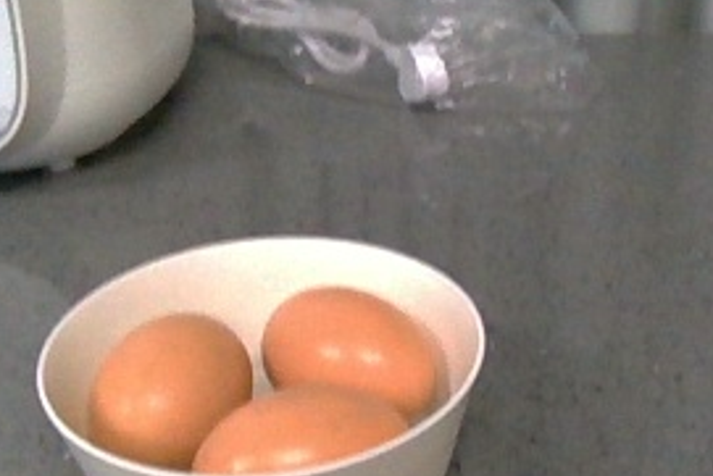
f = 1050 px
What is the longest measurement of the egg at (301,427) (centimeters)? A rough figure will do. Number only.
5
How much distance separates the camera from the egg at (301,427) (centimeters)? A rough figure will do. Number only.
25
